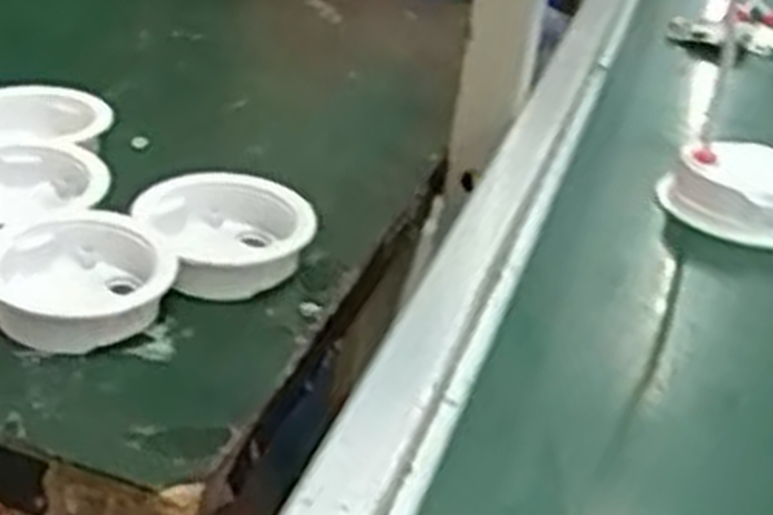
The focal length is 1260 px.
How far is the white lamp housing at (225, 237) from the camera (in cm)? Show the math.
Edges: (129, 215), (316, 215)
Actual span ≈ 7.8 cm
Apparent span = 316 - 129 = 187 px
Distance = focal length · actual span / apparent span = 1260 · 7.8 / 187 = 52.6 cm
